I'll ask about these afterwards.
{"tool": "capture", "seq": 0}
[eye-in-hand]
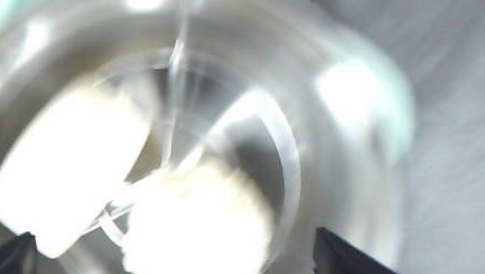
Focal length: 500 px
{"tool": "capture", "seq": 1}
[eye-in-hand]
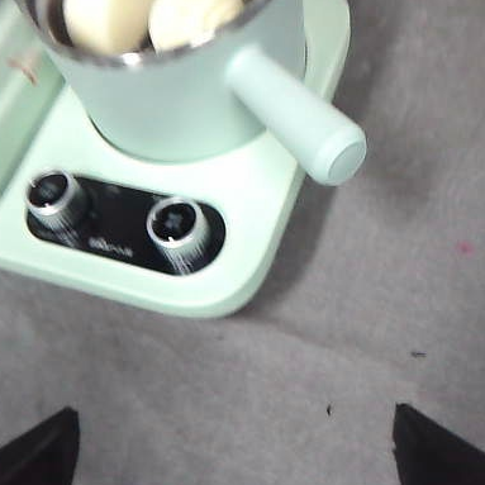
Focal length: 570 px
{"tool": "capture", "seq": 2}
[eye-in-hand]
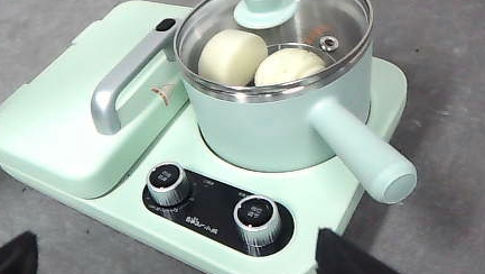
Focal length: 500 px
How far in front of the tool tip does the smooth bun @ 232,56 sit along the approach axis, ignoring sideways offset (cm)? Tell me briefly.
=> 31.8 centimeters along the approach axis.
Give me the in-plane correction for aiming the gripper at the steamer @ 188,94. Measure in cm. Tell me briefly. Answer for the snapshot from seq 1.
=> Shift 2.5 centimeters to the left and 5.8 centimeters up.
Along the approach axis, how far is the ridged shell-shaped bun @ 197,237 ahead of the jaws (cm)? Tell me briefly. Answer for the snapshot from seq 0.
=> Around 4.7 centimeters forward.
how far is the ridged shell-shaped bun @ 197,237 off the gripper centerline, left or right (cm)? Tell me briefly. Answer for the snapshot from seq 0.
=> Just about 0.7 centimeters to the right.
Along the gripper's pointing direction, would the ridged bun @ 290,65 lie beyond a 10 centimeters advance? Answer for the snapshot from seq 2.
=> yep
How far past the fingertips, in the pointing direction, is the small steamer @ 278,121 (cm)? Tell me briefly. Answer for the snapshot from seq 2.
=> Looks like 24.4 centimeters.
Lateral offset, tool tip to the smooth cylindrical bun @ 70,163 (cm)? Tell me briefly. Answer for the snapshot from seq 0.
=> About 3.6 centimeters to the left.
